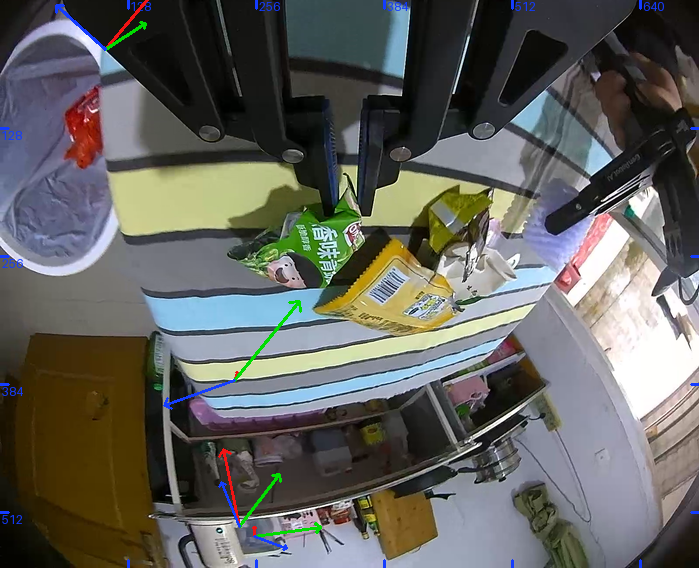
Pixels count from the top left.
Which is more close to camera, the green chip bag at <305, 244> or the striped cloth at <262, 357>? The green chip bag
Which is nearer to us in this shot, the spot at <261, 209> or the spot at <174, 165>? The spot at <174, 165>
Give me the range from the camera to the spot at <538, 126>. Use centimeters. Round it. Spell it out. Sixteen centimetres
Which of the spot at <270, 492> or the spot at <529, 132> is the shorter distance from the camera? The spot at <529, 132>
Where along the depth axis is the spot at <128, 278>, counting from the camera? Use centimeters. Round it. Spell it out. Sixty-eight centimetres
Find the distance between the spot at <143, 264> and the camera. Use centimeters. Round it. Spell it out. Fifteen centimetres
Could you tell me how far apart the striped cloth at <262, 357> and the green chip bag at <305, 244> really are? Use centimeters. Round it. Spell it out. Nineteen centimetres
